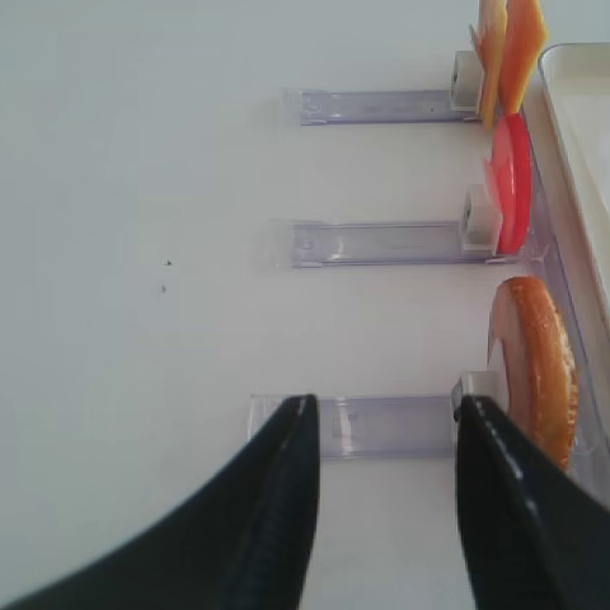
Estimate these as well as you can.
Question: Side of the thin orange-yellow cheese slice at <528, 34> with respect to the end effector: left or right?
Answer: right

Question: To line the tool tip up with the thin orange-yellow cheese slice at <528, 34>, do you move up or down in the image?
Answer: up

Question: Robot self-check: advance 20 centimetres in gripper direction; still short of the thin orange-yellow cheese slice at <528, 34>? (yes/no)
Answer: yes

